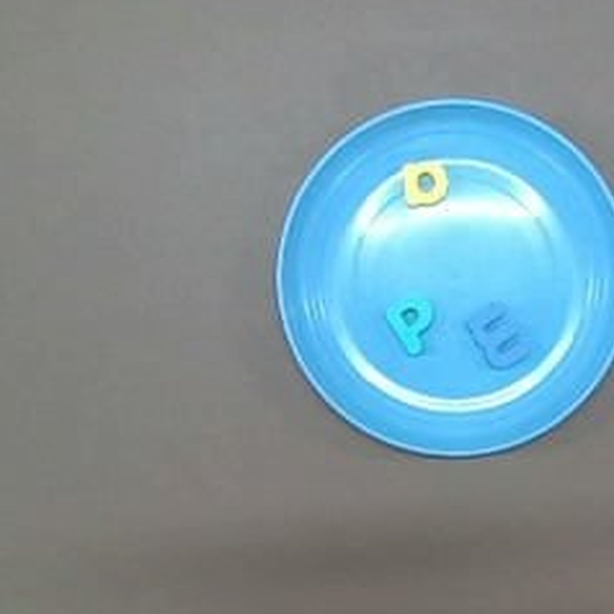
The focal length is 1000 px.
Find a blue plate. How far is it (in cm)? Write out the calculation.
Position in the image: (457, 254)
Edges: (454, 101), (454, 455)
Size in the image = 455 - 101 = 354 px
Real size ≈ 19.6 cm
Distance from the camera = focal length · real size / size in the image = 1000 · 19.6 / 354 = 55.4 cm
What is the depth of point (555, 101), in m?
0.57
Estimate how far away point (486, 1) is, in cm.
56.5
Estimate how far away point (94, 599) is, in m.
0.59
